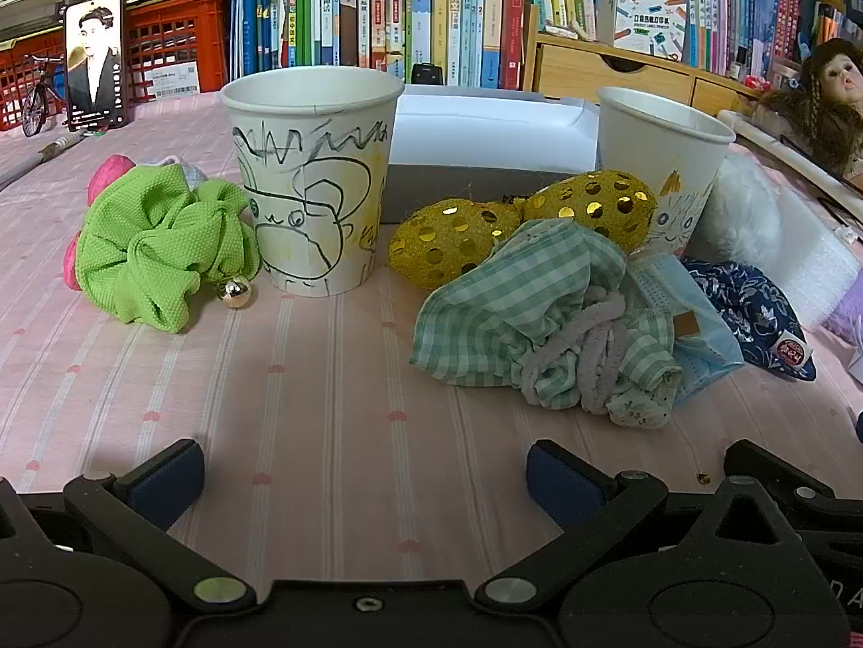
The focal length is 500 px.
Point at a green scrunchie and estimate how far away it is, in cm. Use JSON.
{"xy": [160, 261], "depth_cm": 18.2}
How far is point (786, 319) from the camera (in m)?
0.17
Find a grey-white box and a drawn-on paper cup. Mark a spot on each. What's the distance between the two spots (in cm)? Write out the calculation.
Grey-white box: pixel (488, 135), depth ≈ 40.3 cm
Drawn-on paper cup: pixel (316, 181), depth ≈ 18.1 cm
Difference in the image plane ≈ 16.8 cm
Depth difference = 40.3 - 18.1 = 22.2 cm
Total distance = √(difference in the image plane² + depth difference²) = √(16.8² + 22.2²) = 27.8 cm
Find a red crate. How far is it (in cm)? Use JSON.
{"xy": [160, 55], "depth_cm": 49.4}
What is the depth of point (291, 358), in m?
0.19
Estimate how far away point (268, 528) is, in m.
0.13
